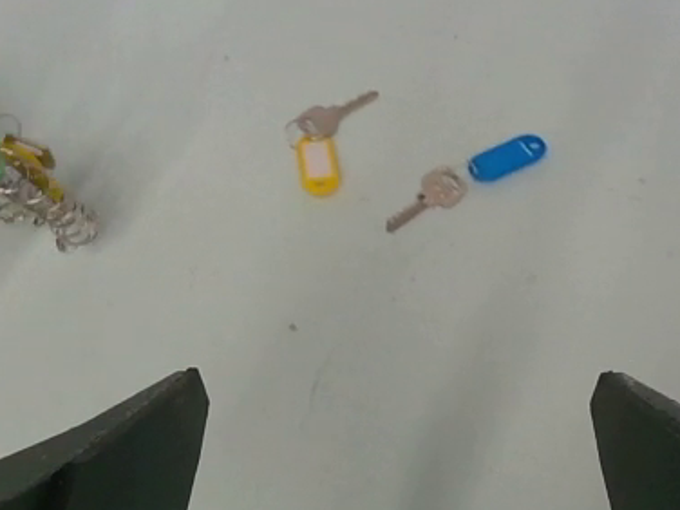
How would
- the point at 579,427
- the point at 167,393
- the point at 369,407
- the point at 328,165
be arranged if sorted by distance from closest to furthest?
the point at 167,393 → the point at 579,427 → the point at 369,407 → the point at 328,165

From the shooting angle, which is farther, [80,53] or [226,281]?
[80,53]

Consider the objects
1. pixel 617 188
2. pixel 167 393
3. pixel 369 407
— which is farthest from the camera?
pixel 617 188

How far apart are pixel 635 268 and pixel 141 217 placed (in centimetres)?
28.8

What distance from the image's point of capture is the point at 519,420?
1.149ft

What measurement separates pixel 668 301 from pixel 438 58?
8.21 inches

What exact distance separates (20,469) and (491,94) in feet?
1.28

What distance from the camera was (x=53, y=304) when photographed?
421mm

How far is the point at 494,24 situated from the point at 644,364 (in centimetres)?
24.1

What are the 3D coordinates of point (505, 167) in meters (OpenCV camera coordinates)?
(0.096, -0.050, 0.407)

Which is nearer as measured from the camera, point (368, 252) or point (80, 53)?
point (368, 252)

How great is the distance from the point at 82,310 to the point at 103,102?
146mm

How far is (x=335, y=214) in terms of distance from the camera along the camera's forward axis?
0.42 metres

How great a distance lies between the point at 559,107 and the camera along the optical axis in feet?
1.40

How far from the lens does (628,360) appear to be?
35.4cm

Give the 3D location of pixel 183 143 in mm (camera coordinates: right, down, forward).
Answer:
(-96, -68, 457)

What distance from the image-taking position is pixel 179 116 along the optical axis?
467 mm

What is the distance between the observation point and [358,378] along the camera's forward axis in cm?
37.3

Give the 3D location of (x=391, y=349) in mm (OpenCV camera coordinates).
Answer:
(28, 51, 377)

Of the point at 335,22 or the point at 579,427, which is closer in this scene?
the point at 579,427

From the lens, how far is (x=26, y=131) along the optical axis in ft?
1.58

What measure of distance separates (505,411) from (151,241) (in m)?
0.23

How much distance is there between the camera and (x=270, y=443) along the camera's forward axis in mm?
366
